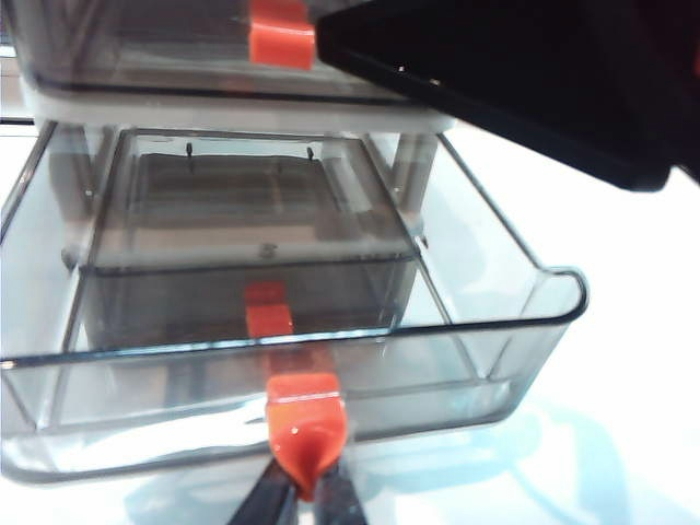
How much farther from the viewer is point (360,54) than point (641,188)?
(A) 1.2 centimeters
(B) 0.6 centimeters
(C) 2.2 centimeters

(C)

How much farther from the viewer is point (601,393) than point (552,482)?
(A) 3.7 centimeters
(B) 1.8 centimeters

(A)

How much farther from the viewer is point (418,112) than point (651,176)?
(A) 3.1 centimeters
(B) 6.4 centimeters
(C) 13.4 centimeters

(B)

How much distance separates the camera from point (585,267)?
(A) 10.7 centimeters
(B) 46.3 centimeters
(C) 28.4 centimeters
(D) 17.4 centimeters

(C)

